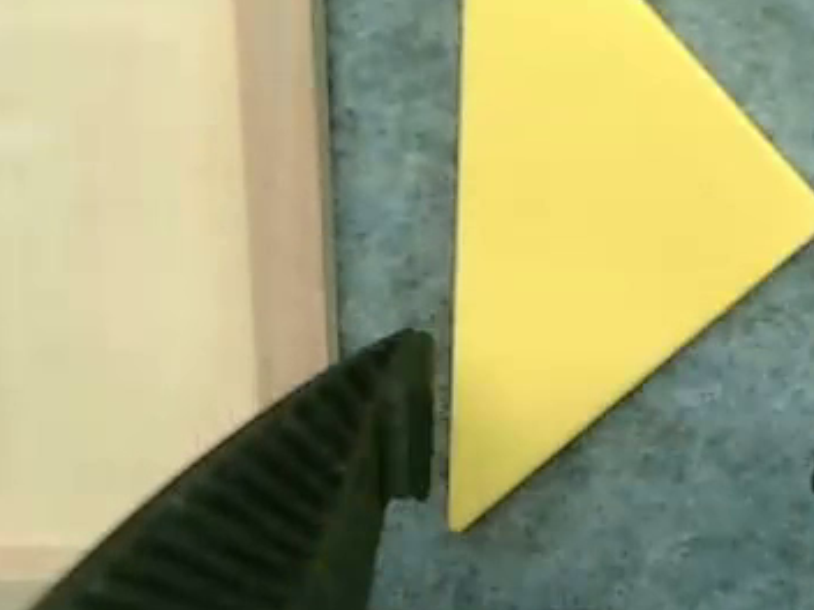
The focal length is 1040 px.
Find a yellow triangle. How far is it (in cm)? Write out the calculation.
Position in the image: (623, 197)
Edge pixels: (460, 174), (805, 184)
Apparent span = √((805 - 460)² + (184 - 174)²) = 345 px
Actual span ≈ 4.6 cm
Distance from the camera = focal length × actual span / apparent span = 1040 × 4.6 / 345 = 13.9 cm
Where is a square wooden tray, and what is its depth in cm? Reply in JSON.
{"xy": [31, 109], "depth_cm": 14.2}
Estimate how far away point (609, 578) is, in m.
0.155
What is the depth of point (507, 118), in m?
0.138
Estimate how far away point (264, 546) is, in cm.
8.8
